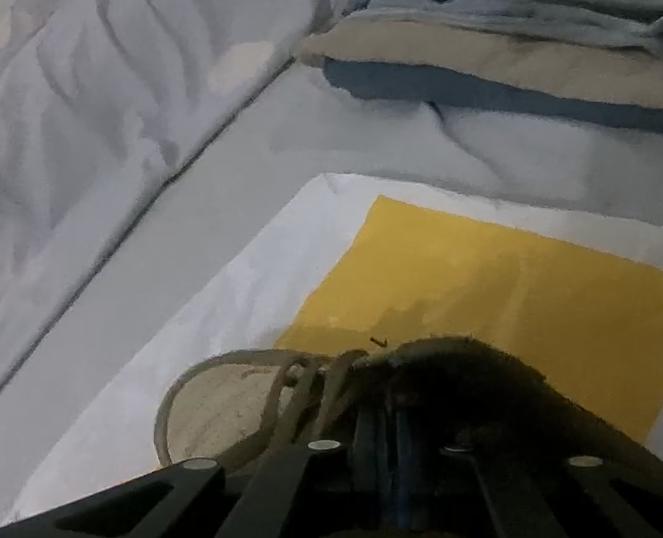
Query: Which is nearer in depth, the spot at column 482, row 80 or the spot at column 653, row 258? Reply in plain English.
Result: It looks like the spot at column 653, row 258 is nearer.
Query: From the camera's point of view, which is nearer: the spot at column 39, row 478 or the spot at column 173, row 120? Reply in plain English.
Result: That's the spot at column 39, row 478.
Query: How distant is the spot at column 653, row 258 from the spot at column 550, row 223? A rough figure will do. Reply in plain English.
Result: It comes to 5 cm.
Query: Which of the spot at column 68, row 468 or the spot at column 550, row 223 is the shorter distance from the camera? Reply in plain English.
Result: Should be the spot at column 550, row 223.
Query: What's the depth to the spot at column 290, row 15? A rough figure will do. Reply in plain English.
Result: It's roughly 76 cm from the lens.
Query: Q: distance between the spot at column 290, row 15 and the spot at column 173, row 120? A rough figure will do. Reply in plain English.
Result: That's roughly 23 cm.
